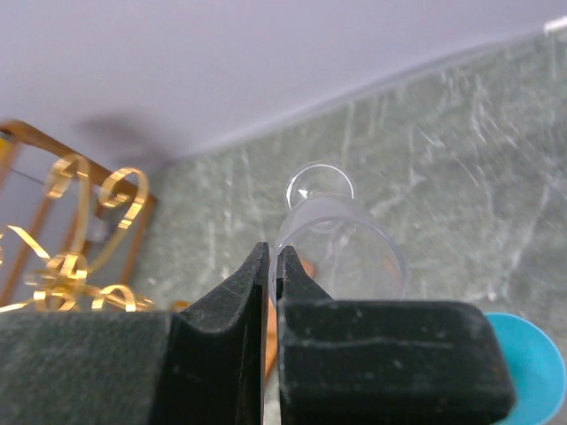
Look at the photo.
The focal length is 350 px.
[INFO] distance from camera to the spot at pixel (228, 250) (centimetres): 64
[INFO] sensor-to-spot at pixel (259, 27) distance (centimetres): 54
[INFO] estimated 3D distance, the spot at pixel (280, 118) to the spot at pixel (189, 107) (centimetres): 18
